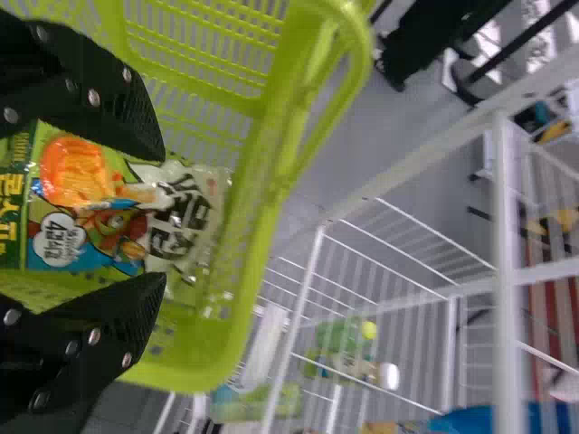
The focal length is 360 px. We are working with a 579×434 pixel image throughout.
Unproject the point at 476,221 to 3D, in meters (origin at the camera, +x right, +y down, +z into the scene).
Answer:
(0.905, 0.031, 1.757)

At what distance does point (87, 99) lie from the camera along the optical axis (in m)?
0.116

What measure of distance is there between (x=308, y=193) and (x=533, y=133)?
5.414 ft

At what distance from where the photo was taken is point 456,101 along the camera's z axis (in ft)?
6.907

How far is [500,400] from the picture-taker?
0.172m

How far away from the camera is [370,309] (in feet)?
2.295

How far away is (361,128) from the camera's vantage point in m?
1.624

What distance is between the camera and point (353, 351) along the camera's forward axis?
0.613 metres

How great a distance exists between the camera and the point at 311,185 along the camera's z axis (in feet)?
4.491

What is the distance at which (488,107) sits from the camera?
0.280 m

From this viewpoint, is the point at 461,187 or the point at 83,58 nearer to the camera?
the point at 83,58

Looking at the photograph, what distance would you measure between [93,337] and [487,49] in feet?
10.060

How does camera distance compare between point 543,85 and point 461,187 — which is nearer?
point 543,85

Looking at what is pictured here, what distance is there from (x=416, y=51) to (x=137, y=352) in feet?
6.186

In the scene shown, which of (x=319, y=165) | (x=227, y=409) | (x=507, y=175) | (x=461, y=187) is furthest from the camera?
(x=461, y=187)

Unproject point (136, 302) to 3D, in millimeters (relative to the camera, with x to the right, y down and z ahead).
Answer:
(-63, 35, 143)

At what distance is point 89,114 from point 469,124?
0.922 feet

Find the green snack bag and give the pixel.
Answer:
(95,221)
